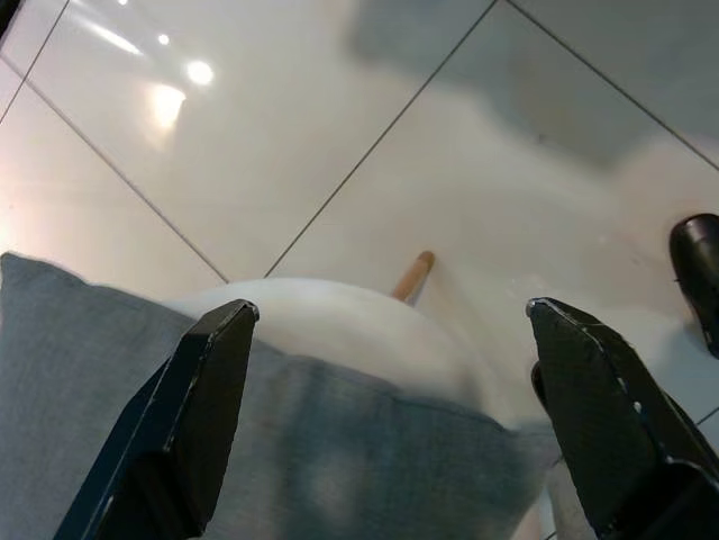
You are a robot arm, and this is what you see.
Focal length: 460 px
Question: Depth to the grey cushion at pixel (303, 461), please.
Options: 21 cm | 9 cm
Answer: 21 cm

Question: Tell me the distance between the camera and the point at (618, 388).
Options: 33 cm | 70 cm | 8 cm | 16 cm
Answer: 8 cm

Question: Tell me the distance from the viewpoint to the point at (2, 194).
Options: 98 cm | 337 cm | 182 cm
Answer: 98 cm

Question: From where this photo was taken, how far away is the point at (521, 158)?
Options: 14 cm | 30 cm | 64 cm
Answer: 64 cm

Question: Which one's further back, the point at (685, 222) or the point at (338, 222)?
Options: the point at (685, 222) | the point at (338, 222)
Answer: the point at (338, 222)

